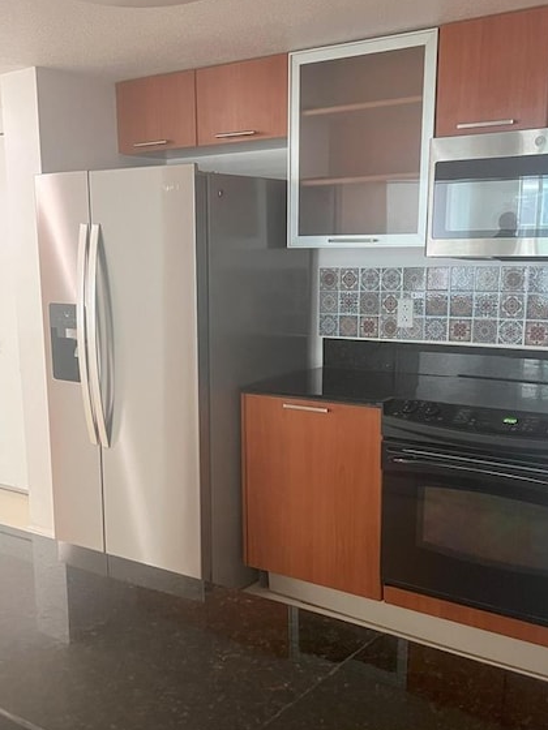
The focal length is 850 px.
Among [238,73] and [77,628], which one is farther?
[238,73]

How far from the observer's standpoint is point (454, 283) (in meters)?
3.29

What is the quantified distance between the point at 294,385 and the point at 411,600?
0.91 metres

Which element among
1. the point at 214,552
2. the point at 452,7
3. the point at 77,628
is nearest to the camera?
the point at 77,628

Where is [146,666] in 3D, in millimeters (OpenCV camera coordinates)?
(-154, 367, 997)

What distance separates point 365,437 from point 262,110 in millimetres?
1343

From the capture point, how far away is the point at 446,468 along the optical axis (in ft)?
9.04

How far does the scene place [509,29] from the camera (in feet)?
9.07

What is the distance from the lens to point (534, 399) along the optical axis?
118 inches

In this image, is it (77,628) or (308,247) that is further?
(308,247)

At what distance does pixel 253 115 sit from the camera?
11.1 feet

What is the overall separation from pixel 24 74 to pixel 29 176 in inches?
15.7

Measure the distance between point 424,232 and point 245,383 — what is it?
87cm

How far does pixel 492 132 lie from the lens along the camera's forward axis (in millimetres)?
2843

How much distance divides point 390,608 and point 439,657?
6.71 ft

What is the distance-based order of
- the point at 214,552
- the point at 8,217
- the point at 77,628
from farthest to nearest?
the point at 8,217, the point at 214,552, the point at 77,628

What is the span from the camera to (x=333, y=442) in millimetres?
3040

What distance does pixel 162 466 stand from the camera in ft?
10.5

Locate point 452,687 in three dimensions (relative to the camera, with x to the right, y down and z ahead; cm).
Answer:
(20, 37, 96)

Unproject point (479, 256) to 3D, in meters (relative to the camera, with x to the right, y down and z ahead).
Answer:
(0.67, -0.35, 2.85)

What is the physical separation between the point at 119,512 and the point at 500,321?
1.64 meters

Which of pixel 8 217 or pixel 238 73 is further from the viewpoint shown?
pixel 8 217

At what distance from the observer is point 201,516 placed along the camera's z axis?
316 centimetres
